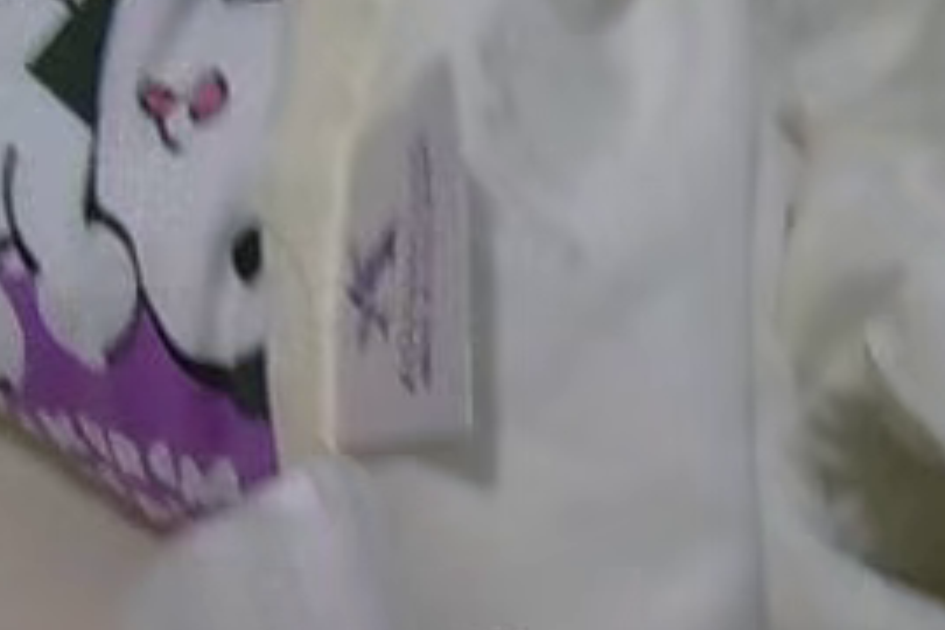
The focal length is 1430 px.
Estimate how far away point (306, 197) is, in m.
0.191
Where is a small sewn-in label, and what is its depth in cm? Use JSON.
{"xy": [404, 285], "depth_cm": 17.9}
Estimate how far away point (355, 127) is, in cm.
18.4
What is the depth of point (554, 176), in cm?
18.1
